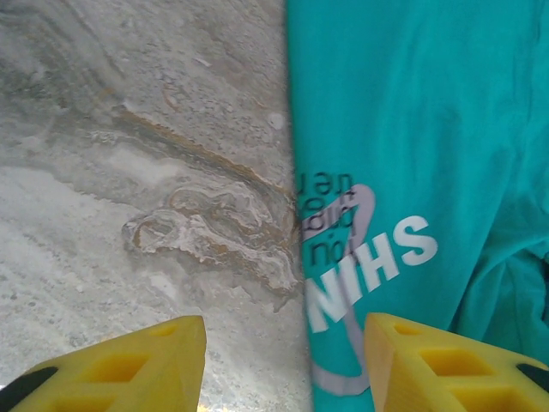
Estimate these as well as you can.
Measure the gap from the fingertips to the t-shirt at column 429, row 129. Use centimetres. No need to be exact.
roughly 21 centimetres
